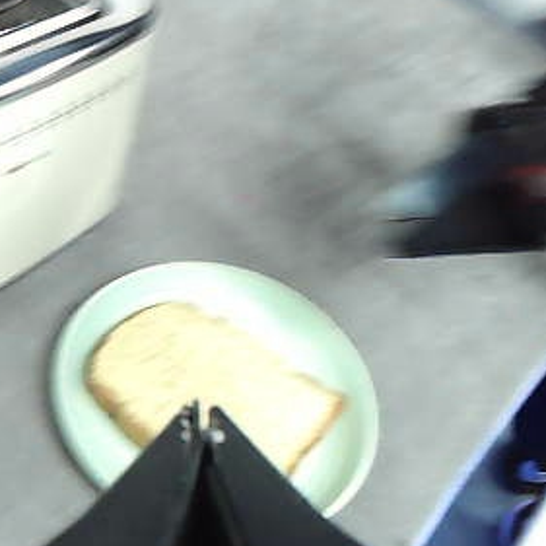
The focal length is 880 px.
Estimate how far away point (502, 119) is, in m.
0.495
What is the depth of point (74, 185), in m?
0.554
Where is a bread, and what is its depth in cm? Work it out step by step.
Pixel: (175, 354)
Edge pixels: (109, 334), (300, 459)
Span in pixels = √((300 - 109)² + (459 - 334)²) = 228 px
Real span ≈ 13.8 cm
Depth = focal length × real span / span in pixels = 880 × 13.8 / 228 = 53.3 cm
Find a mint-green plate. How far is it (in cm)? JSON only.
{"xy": [261, 306], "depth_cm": 62.0}
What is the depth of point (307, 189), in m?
0.723
